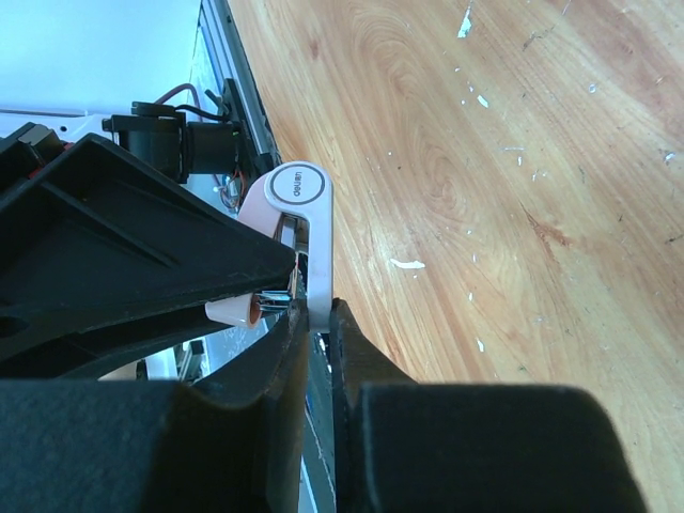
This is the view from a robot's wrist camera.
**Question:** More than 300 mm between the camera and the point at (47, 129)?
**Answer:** no

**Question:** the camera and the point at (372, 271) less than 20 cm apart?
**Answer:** no

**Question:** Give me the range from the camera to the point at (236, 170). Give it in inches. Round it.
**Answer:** 20 in

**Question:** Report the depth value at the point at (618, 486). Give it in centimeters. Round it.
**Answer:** 3 cm

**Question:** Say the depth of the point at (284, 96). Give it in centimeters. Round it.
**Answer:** 41 cm

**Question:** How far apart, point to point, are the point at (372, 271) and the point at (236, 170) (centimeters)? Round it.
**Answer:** 29 cm

